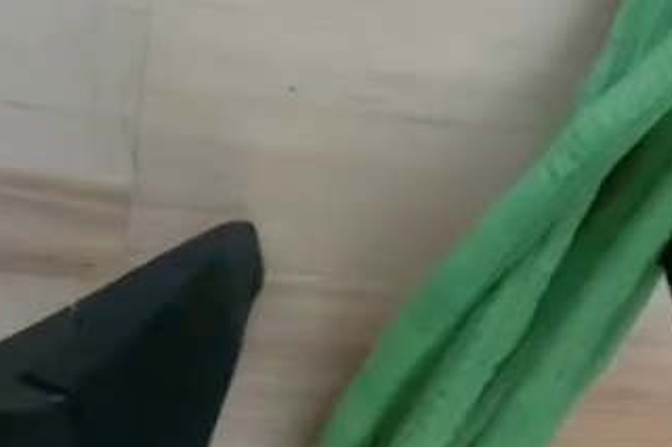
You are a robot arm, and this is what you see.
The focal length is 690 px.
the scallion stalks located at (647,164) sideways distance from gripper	3 centimeters right
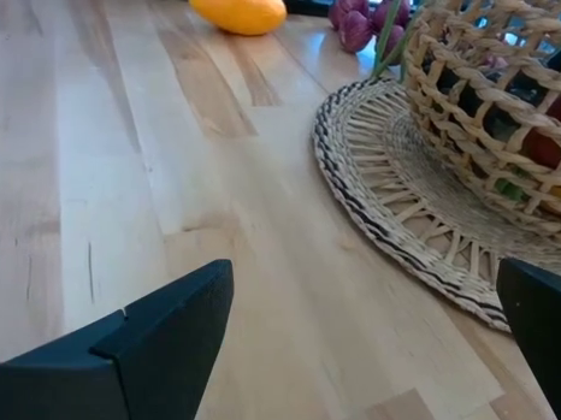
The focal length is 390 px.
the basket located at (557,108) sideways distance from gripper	10 centimeters right
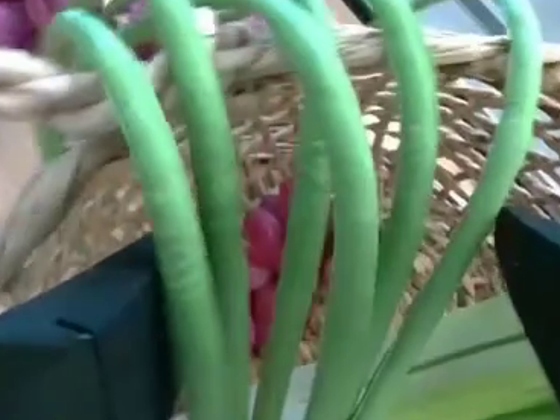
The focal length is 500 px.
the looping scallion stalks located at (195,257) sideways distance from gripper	3 centimeters left
